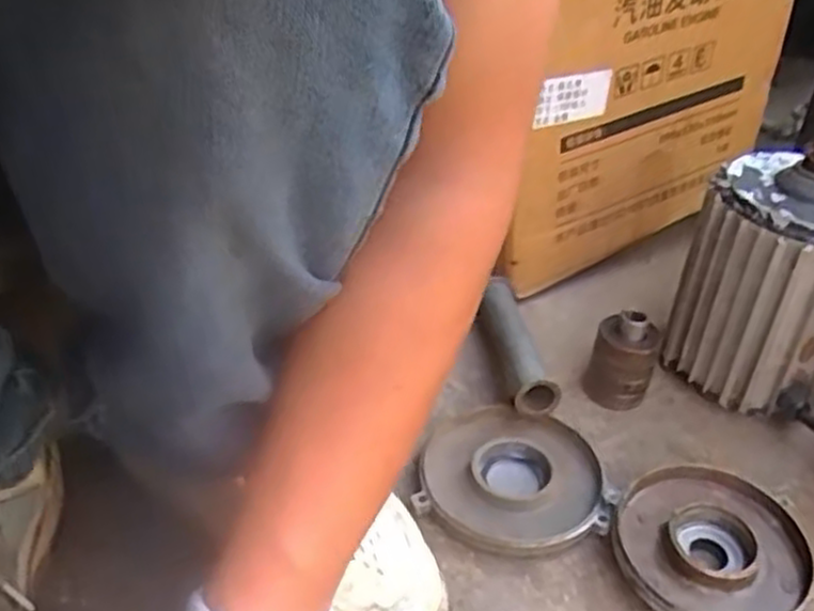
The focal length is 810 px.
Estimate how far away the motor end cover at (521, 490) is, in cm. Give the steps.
Opposite edges: (410, 497), (604, 497)
Actual size ≈ 13.9 cm
Size in pixels = 604 - 410 = 194 px
Distance = focal length × actual size / size in pixels = 810 × 13.9 / 194 = 58.0 cm
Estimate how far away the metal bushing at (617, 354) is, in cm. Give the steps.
Opposite edges: (637, 311), (608, 409)
Actual size ≈ 8.3 cm
Size in pixels = √((637 - 608)² + (409 - 311)²) = 102 px
Distance = focal length × actual size / size in pixels = 810 × 8.3 / 102 = 65.9 cm
